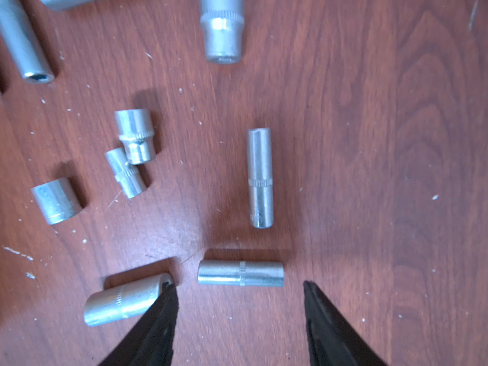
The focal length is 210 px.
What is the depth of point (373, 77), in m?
0.093
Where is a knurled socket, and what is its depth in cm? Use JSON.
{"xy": [240, 272], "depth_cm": 10.8}
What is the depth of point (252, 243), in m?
0.114
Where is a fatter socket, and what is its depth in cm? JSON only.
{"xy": [118, 304], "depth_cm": 11.1}
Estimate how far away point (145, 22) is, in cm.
9.3
